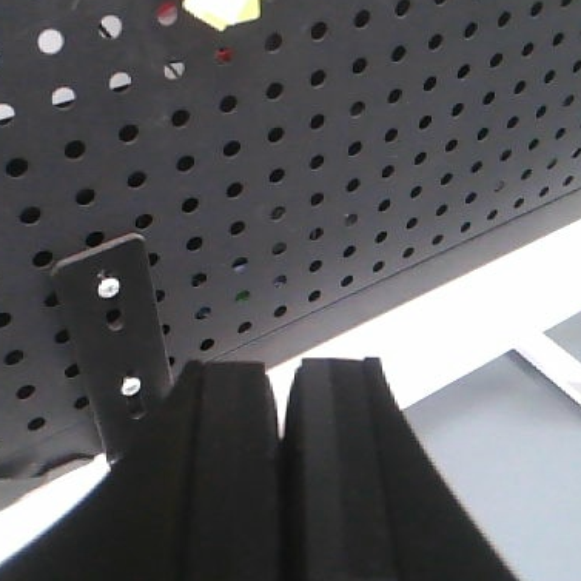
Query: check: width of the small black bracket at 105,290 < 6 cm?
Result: Yes
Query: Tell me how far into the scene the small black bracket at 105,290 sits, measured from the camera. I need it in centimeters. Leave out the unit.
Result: 23.5
